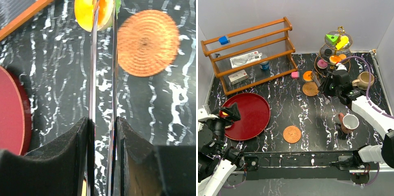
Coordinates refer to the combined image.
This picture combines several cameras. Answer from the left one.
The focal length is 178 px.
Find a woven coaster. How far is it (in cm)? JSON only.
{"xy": [148, 43], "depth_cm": 28.2}
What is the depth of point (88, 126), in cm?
13.7
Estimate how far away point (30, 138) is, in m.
0.406
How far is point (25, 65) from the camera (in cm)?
41.9
